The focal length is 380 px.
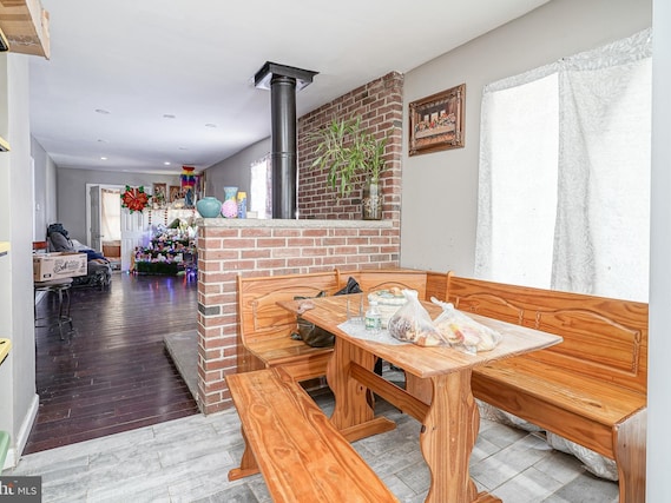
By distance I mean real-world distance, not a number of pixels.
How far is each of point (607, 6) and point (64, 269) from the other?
17.7 ft

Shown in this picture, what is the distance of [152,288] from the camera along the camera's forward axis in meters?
7.09

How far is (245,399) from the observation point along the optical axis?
1.70 m

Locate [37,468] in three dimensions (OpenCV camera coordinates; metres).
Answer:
(-1.51, 1.10, 1.94)

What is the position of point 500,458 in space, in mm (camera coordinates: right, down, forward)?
(892, 1122, 2054)

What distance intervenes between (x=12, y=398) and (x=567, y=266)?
3.04 metres

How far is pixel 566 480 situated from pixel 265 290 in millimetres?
2006

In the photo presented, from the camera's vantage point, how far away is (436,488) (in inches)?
58.4

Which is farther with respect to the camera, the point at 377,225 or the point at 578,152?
the point at 377,225

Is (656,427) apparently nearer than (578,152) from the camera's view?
Yes

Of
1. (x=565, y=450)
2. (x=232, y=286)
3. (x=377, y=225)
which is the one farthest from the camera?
(x=377, y=225)

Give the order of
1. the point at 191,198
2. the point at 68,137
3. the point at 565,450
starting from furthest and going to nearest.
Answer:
the point at 191,198
the point at 68,137
the point at 565,450

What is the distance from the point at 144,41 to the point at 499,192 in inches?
110

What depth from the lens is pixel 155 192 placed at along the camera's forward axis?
34.7 feet

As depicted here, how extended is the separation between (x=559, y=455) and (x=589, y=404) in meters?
0.63

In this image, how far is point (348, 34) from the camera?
8.85 feet

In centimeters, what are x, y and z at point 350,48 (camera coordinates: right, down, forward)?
(12, -155, 292)

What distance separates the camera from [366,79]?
3.55m

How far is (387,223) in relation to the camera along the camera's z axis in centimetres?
341

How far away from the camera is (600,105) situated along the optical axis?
2.02m

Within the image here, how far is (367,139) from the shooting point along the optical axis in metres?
3.57

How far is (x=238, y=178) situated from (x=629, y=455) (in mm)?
6938

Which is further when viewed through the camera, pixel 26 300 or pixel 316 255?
pixel 316 255
